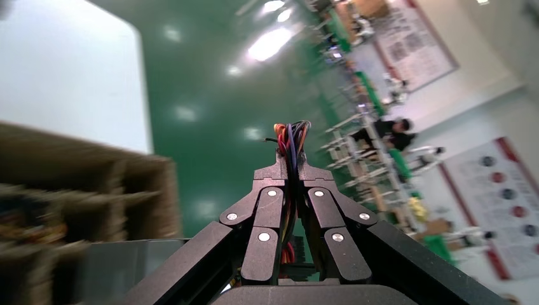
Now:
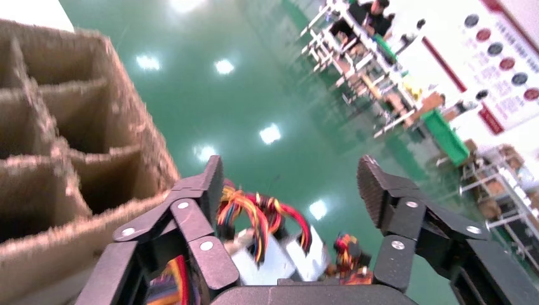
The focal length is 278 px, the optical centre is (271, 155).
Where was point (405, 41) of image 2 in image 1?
[422, 162]
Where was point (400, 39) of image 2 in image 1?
[417, 158]
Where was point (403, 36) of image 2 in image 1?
[421, 157]
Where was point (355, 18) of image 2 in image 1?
[378, 132]
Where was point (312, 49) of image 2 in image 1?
[332, 148]
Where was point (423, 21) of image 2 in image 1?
[442, 149]
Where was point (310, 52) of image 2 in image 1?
[329, 150]
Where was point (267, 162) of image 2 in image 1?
hidden
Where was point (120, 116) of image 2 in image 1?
[159, 218]
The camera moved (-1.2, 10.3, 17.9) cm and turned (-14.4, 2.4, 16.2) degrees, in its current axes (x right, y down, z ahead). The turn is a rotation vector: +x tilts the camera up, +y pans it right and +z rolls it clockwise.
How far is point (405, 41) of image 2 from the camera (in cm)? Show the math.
Same point in image 1: (422, 162)
Lens distortion: small
Without the rotation = (422, 162) rotated by (14.4, -2.4, -16.2) degrees = (400, 50)
Shift in y = 50 - 41 = 9 px, too small to triangulate
Depth ≈ 450.4 cm
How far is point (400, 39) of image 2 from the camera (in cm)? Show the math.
Same point in image 1: (417, 158)
Lens distortion: small
Without the rotation = (417, 158) rotated by (14.4, -2.4, -16.2) degrees = (394, 47)
Shift in y = 47 - 39 = 8 px, too small to triangulate
Depth ≈ 454.7 cm
